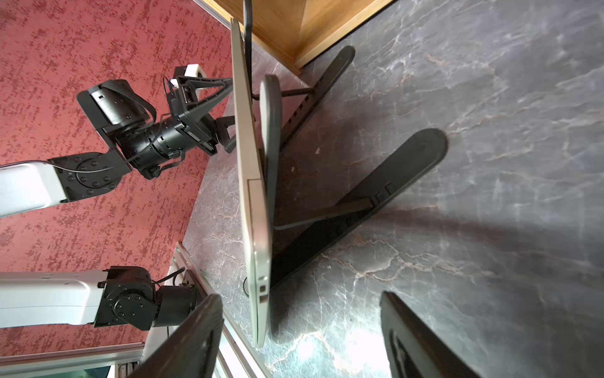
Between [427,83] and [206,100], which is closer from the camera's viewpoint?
[427,83]

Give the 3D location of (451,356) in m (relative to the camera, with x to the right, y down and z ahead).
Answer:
(0.044, 0.046, 0.061)

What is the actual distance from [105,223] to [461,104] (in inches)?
31.21

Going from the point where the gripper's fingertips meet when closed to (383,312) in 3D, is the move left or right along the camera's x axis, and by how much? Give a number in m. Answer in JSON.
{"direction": "right", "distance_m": 0.037}

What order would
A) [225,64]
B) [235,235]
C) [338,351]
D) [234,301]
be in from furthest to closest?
[225,64], [235,235], [234,301], [338,351]

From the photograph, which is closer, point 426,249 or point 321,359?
point 426,249

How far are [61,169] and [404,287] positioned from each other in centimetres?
43.3

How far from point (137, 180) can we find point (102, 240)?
17.4 cm

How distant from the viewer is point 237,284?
321 millimetres

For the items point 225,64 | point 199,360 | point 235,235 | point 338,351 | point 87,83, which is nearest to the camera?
point 199,360

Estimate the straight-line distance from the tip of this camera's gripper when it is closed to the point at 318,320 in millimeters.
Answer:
119

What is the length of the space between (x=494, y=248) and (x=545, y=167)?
4.8cm

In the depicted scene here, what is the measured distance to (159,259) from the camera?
0.660 m

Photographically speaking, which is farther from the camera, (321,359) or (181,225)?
(181,225)

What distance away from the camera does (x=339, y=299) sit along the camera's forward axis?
0.602 feet

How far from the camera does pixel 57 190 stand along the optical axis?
0.962 feet

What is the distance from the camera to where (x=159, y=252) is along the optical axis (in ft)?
2.165

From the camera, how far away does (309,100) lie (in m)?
0.303

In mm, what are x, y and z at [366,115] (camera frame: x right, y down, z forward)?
(71, -69, 220)

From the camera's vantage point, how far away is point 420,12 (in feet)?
0.668

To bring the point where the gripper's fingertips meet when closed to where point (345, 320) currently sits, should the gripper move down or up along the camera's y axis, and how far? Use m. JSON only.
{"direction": "down", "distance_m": 0.052}

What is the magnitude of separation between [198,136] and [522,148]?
360 mm

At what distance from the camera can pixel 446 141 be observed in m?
0.154

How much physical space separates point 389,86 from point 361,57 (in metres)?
0.068

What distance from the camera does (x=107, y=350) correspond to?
1.920 ft

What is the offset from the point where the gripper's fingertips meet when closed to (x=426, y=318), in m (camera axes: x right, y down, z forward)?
(0.080, 0.027, 0.038)

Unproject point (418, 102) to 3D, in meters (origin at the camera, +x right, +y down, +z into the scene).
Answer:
(0.102, -0.066, 0.179)
